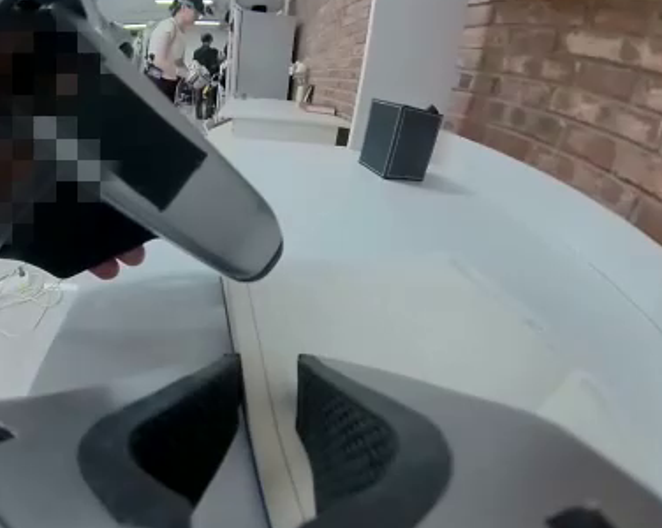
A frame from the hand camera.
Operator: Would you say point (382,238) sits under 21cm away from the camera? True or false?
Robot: False
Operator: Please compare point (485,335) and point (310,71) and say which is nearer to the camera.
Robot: Point (485,335)
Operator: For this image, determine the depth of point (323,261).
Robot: 21.1cm
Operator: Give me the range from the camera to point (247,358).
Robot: 12.7cm
